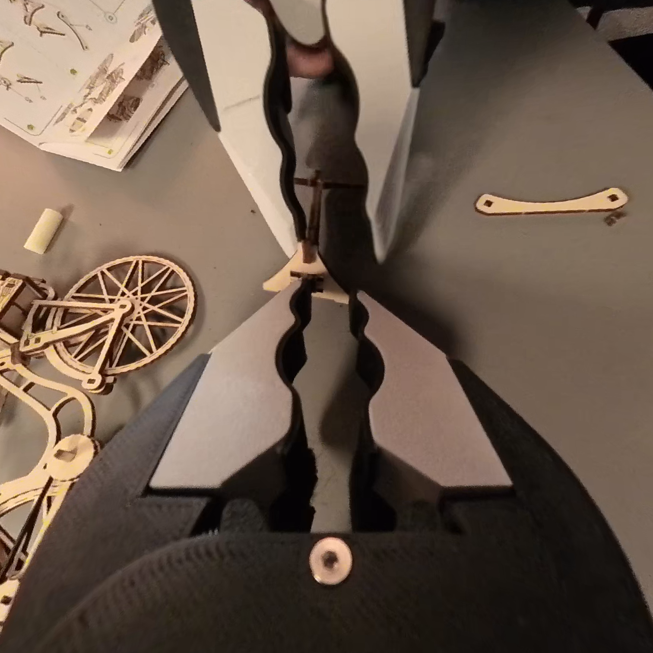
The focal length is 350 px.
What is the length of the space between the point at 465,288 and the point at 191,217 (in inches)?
5.96

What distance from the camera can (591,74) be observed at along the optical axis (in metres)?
0.16

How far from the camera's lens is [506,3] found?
0.621ft

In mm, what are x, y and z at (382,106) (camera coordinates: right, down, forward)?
(20, -77, 121)

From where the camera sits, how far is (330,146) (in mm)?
189

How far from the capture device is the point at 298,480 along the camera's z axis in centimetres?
13.9

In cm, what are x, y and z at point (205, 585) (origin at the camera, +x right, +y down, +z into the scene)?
(-1.6, 3.5, 4.8)

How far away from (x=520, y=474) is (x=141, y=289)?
18.0cm

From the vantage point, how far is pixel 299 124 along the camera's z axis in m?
0.20

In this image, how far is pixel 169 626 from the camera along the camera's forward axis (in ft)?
0.15

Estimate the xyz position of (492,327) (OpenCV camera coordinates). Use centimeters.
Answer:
(6.8, 0.0, 13.9)

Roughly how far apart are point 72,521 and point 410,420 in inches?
2.53

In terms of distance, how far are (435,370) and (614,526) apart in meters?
0.09

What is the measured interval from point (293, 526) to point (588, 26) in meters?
0.27

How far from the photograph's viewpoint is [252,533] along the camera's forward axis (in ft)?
0.19

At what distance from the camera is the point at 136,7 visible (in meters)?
0.27

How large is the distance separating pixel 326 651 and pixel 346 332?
11.8 cm

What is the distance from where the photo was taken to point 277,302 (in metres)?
0.12
